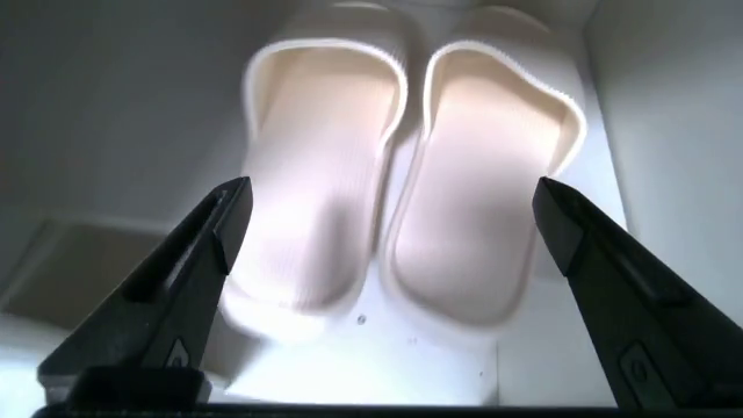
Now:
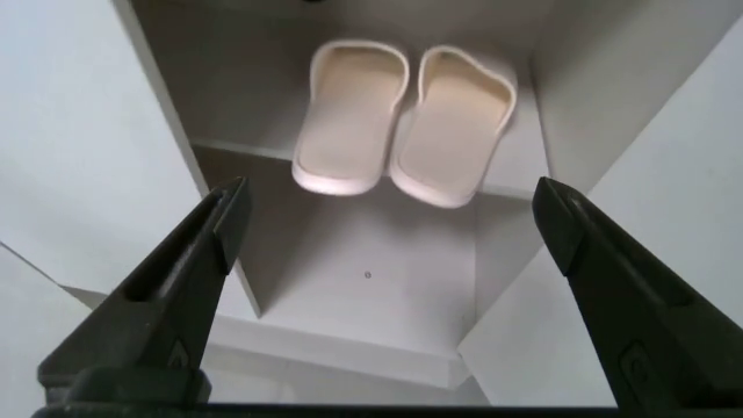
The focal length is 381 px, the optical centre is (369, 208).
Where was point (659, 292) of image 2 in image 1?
on the gripper
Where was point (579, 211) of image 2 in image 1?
on the gripper
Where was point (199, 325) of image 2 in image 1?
on the gripper
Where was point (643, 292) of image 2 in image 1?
on the gripper
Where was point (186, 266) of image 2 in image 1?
on the gripper
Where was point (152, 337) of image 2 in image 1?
on the gripper
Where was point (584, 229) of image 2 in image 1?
on the gripper
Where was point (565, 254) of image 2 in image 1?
on the gripper
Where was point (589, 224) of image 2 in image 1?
on the gripper
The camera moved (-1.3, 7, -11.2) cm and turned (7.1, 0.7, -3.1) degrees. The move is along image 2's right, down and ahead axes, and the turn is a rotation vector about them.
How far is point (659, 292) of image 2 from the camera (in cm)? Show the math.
Match in image 1: it moves with the camera, so can't triangulate
Depth by eye: about 7.7 cm
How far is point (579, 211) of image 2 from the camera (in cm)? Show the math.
Match in image 1: it moves with the camera, so can't triangulate
Depth by eye: about 10.1 cm
